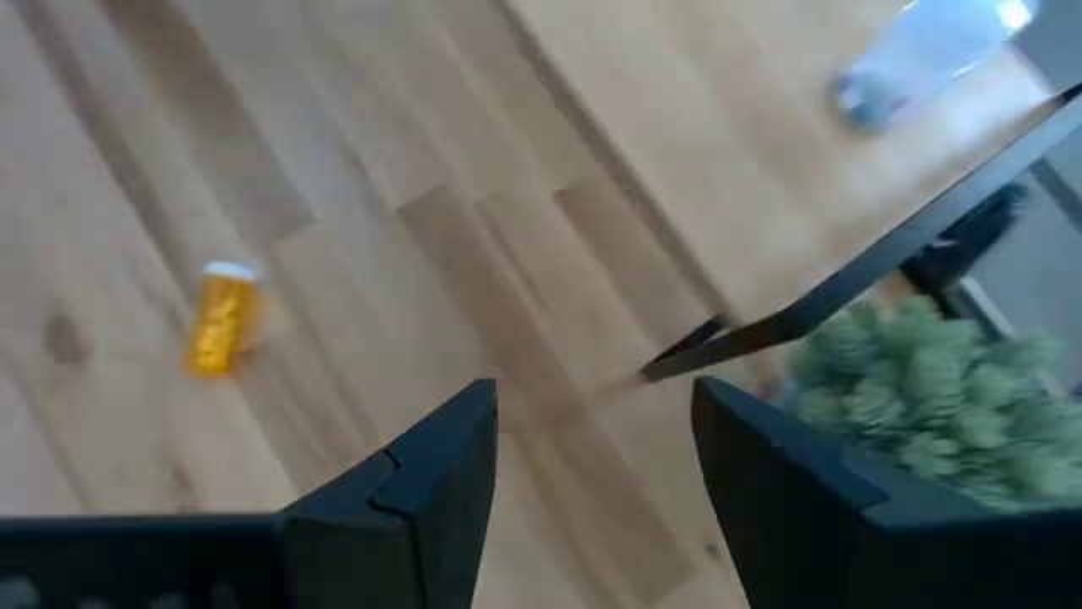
Give an estimate of the overall length of the orange bottle. -> 6.4 cm.
